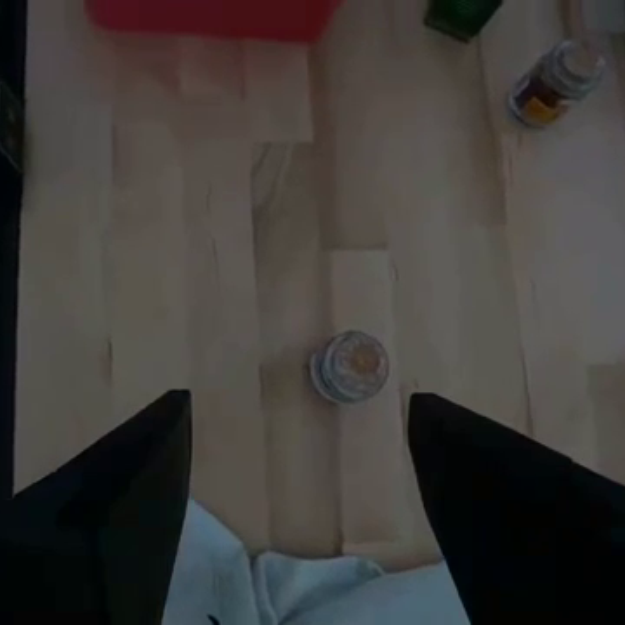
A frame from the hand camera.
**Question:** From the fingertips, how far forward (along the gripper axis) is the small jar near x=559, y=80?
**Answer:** About 312 mm.

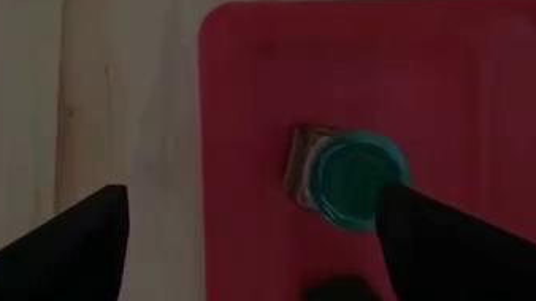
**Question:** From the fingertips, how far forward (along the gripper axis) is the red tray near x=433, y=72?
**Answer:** About 224 mm.

